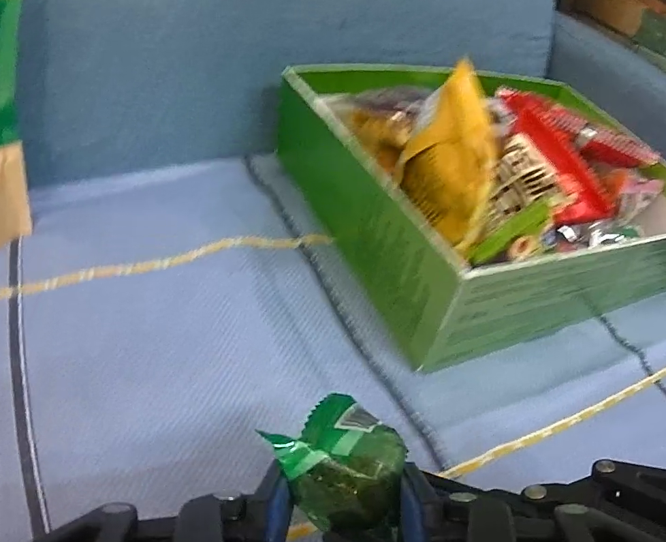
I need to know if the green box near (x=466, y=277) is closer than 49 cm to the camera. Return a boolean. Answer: true
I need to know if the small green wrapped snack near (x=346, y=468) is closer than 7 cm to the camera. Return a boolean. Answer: false
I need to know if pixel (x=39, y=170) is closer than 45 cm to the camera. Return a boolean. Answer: true
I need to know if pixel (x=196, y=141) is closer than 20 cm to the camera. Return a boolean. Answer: false
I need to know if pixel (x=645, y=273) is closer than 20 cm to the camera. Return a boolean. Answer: false
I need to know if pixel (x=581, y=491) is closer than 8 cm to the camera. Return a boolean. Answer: false
